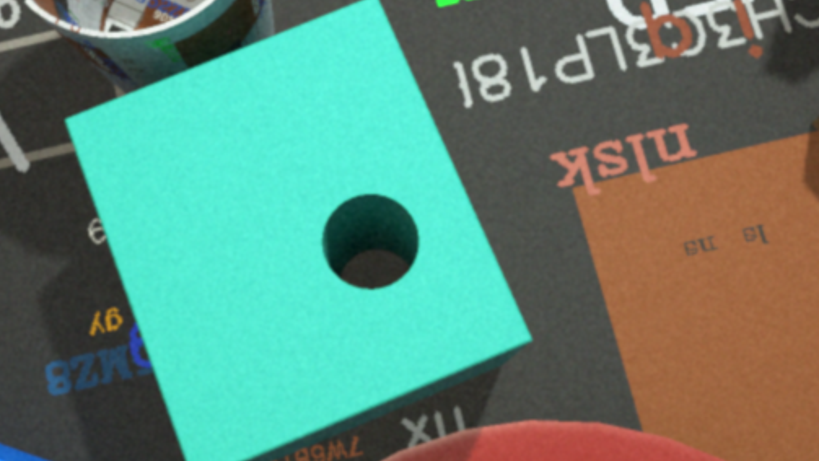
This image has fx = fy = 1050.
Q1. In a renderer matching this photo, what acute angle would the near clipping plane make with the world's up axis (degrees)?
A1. 78

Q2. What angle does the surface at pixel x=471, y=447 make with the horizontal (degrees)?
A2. 19

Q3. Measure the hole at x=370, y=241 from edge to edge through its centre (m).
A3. 0.022

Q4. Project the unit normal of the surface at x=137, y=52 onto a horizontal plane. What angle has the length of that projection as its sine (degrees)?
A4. 86

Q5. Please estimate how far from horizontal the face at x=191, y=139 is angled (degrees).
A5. 0

